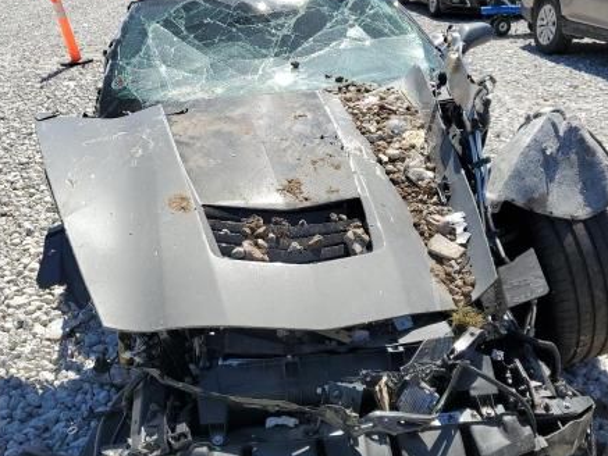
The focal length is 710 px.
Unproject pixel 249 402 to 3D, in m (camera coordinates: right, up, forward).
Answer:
(-0.16, -0.52, 2.10)

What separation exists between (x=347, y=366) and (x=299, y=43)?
2.19 meters

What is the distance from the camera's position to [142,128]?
298 centimetres

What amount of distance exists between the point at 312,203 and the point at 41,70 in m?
7.80

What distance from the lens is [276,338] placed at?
89.3 inches

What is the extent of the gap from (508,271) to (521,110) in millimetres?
4859

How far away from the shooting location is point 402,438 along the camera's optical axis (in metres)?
2.06

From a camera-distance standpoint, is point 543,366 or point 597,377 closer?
point 543,366

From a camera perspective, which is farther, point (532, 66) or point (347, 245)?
point (532, 66)

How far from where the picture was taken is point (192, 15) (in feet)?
13.3

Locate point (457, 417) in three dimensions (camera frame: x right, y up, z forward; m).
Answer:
(0.45, -0.56, 2.11)

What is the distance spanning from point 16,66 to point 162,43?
6568 mm

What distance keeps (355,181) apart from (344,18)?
1.70m

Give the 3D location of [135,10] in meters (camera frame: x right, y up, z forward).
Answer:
(-1.01, 1.31, 4.20)

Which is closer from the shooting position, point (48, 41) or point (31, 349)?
point (31, 349)

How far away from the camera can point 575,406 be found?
2.24m

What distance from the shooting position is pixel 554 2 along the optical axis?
930cm

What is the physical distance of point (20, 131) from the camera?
6686mm

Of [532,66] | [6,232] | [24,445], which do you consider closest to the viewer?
[24,445]

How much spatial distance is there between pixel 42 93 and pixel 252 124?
18.9 ft

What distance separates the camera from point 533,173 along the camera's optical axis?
2.70 m

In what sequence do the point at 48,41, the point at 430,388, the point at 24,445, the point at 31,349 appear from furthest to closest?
the point at 48,41, the point at 31,349, the point at 24,445, the point at 430,388

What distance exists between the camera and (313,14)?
4.05m
